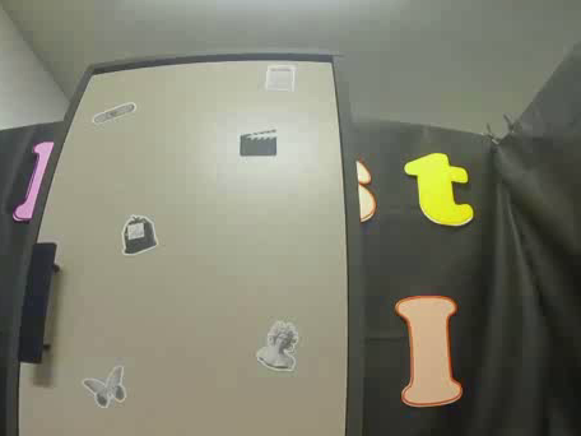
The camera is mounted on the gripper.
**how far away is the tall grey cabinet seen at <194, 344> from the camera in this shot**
34.8 cm

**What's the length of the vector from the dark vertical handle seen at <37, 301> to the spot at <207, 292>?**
18.0 cm

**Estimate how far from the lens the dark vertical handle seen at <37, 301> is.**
34.9 cm

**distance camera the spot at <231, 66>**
53.1 cm

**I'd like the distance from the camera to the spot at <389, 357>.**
90.9 cm

